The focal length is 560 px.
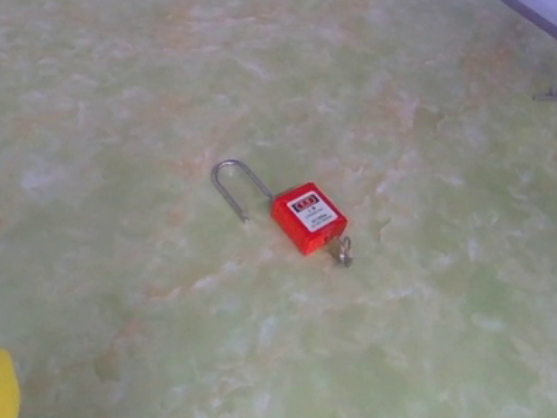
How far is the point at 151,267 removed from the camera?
15.27 inches

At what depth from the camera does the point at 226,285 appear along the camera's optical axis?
0.39 metres

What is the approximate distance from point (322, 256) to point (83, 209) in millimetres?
178

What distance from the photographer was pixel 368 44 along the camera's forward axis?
597mm

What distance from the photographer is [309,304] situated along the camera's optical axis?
39.5 cm

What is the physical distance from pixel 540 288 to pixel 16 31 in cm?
50.7

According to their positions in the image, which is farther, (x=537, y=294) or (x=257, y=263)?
(x=537, y=294)

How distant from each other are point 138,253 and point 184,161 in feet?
0.30

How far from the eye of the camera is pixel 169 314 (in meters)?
0.37

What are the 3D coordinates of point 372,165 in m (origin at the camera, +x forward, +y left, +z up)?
(0.488, -0.083, 0.038)

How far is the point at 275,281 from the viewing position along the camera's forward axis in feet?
1.31

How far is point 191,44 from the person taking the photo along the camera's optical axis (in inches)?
21.14

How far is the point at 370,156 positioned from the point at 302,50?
0.15m

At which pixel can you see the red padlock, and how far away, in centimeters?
(309, 218), 41.3 centimeters

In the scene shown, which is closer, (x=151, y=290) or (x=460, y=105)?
(x=151, y=290)

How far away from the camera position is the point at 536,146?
550 mm

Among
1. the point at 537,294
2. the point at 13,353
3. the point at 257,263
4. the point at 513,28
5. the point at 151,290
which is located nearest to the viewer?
the point at 13,353

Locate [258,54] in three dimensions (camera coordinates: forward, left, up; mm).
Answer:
(549, 20, 155)
